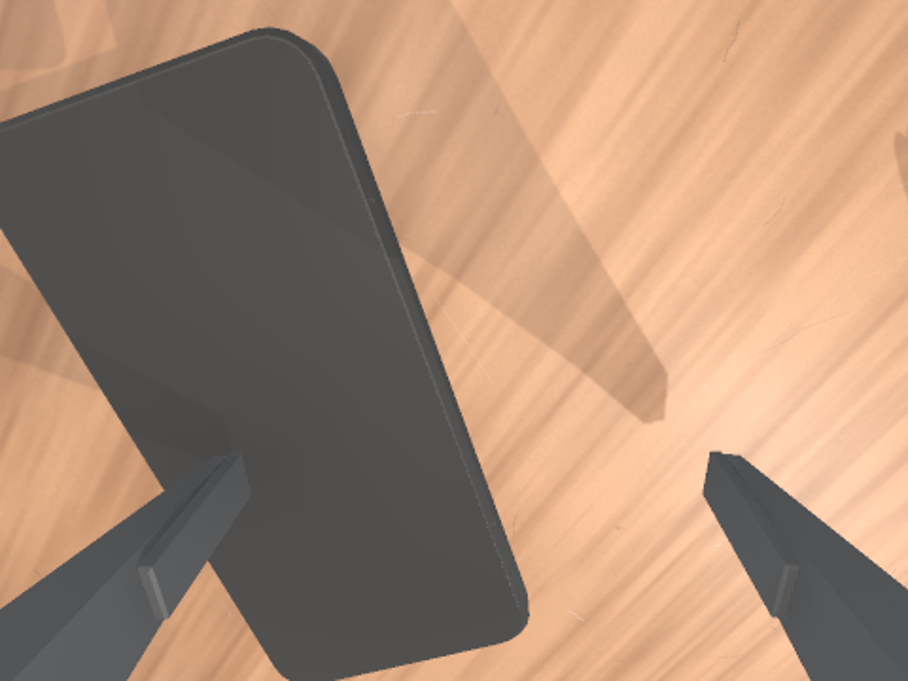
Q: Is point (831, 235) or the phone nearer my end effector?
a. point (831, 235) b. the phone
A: b
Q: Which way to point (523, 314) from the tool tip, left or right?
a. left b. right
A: b
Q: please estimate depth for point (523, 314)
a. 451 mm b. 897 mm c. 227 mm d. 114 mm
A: d
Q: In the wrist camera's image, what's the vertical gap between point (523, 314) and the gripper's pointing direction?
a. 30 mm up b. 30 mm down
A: a
